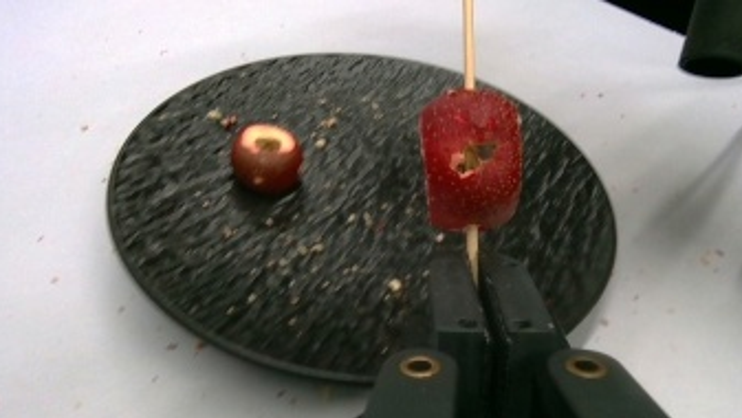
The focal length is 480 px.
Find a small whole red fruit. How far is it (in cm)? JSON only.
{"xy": [265, 157], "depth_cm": 19.4}
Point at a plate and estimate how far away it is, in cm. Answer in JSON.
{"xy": [287, 298], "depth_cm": 16.5}
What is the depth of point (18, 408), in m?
0.141
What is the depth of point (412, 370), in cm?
7.2
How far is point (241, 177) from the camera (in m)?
0.199
